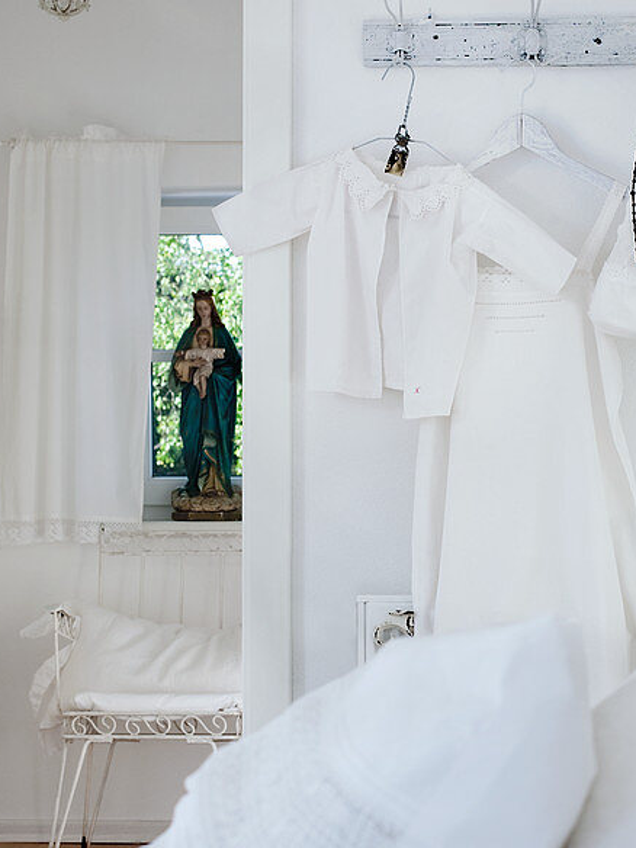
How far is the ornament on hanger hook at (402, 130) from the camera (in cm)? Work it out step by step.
Edges: (412, 66), (394, 176)
True size ≈ 20.4 cm
Size in pixels = sqrt((412 - 394)^2 + (176 - 66)^2) = 111 px
Focal length ≈ 1380 px
Distance from the camera = focal length * true size / size in pixels = 1380 * 20.4 / 111 = 253.6 cm
